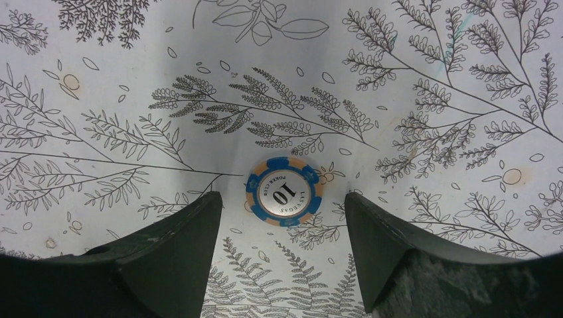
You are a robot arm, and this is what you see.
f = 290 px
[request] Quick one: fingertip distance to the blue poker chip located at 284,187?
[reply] ~0.5 cm
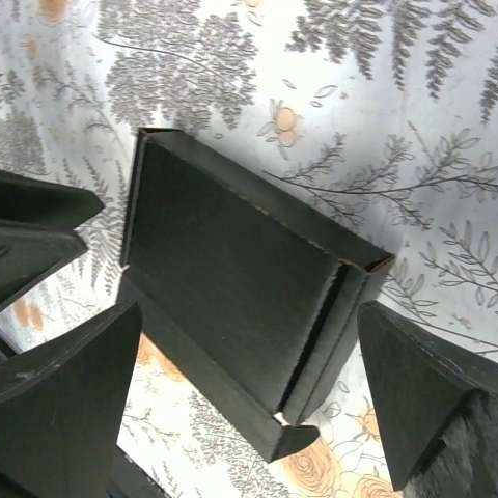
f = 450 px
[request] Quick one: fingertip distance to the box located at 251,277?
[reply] ~3.3 cm
